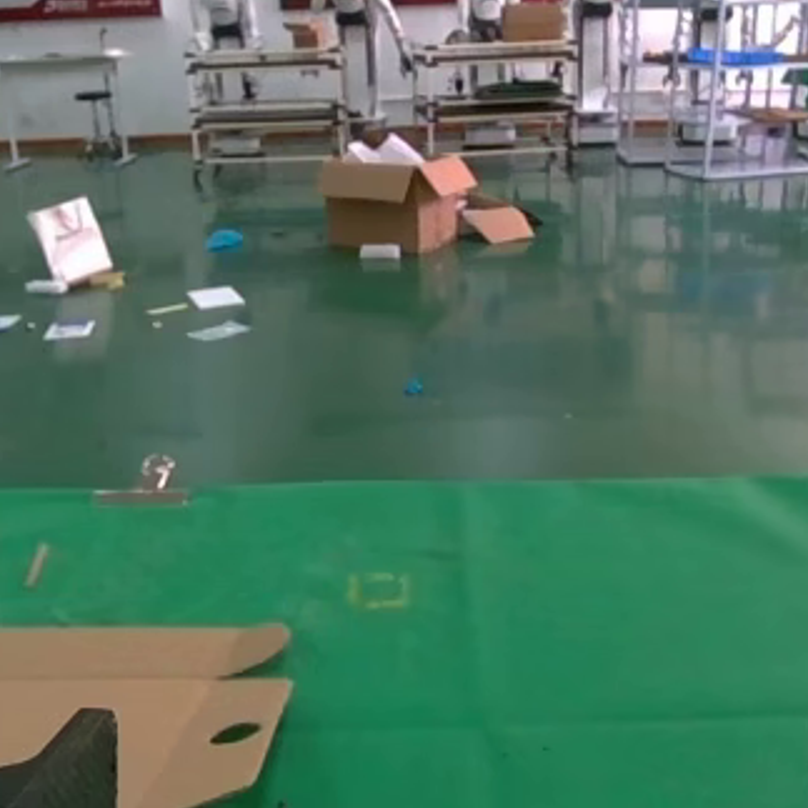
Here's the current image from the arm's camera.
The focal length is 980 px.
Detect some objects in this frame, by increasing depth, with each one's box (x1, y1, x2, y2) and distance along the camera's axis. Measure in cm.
- metal binder clip: [95, 455, 188, 505]; 80.6 cm
- small cardboard scrap: [28, 198, 113, 285]; 401.2 cm
- open cardboard box: [318, 155, 533, 255]; 426.0 cm
- metal rack: [410, 40, 578, 155]; 668.2 cm
- metal rack: [185, 48, 348, 170]; 676.0 cm

